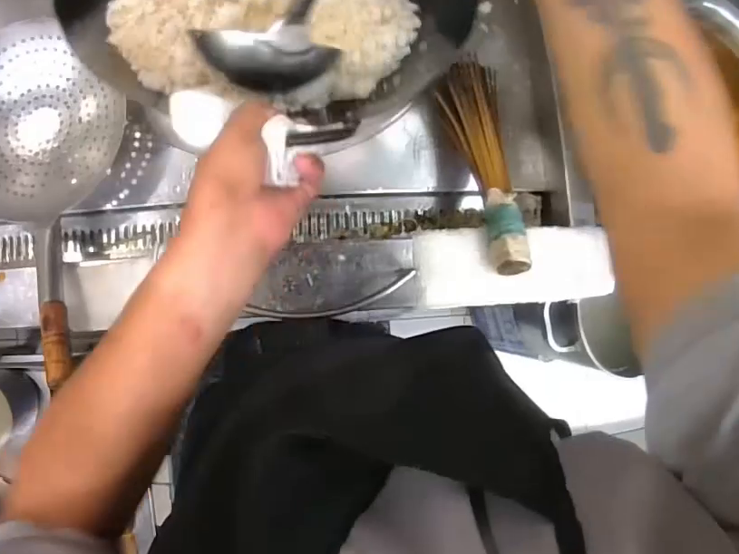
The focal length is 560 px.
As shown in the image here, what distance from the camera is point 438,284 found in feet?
2.199

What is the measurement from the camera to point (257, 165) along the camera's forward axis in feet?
1.154

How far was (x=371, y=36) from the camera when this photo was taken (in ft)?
1.788

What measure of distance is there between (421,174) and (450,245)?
0.142 m

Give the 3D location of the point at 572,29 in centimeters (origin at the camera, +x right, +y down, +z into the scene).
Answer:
(11.1, -12.9, 26.0)

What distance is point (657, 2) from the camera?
0.752 feet

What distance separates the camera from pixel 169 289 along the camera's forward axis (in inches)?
12.57

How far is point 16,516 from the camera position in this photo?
0.919 feet

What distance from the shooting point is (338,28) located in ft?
1.817

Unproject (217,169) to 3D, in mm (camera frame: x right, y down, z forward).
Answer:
(-93, -68, 333)

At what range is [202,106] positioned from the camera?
0.372 m

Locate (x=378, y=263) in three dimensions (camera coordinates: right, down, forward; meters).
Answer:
(0.011, -0.016, 0.669)

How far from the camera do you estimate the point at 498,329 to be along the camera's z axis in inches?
53.48

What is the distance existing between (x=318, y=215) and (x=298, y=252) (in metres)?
0.111
